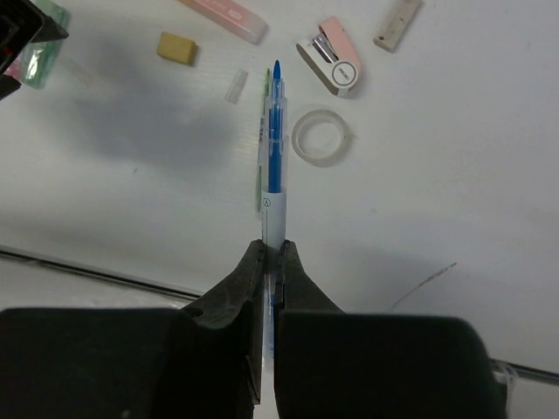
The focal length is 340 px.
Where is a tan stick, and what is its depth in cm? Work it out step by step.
Position in the image: (397, 23)
Edge pixels: (388, 17), (407, 28)
Apparent size = √((407 − 388)² + (28 − 17)²) = 22 px
True size ≈ 2.1 cm
Depth = focal length × true size ÷ apparent size = 340 × 2.1 ÷ 22 = 32.5 cm
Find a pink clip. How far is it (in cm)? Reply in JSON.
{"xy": [337, 65], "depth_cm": 29.9}
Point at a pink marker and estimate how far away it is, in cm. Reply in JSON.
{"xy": [223, 17], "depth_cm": 31.9}
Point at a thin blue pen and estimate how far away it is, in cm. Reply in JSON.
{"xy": [273, 157], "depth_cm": 12.5}
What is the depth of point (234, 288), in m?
0.092
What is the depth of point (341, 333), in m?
0.032
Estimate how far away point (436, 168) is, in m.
0.323
